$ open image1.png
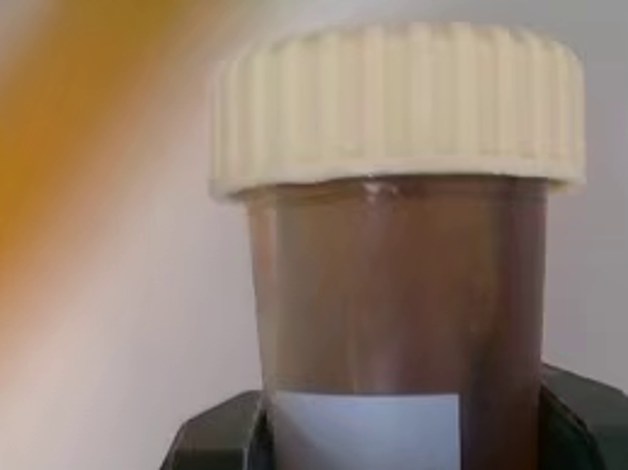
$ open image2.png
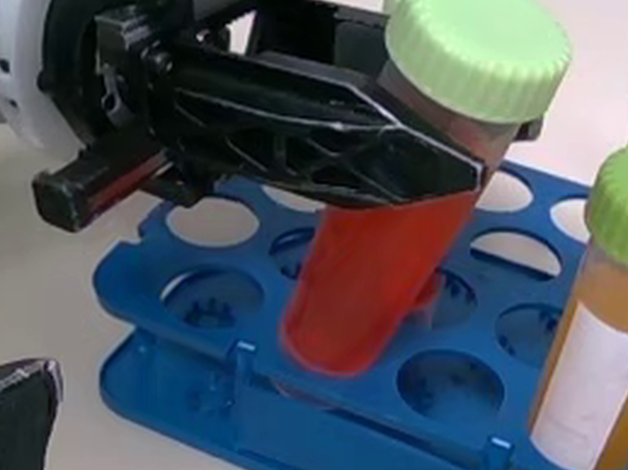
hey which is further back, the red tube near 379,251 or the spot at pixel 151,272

The spot at pixel 151,272.

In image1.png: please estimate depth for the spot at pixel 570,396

8.4 cm from the camera.

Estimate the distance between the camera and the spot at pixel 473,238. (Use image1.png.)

Maybe 7.9 cm.

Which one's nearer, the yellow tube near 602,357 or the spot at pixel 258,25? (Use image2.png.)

the yellow tube near 602,357

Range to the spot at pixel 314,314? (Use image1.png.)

It's 8.1 cm away.

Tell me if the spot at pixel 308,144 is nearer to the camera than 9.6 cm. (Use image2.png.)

no

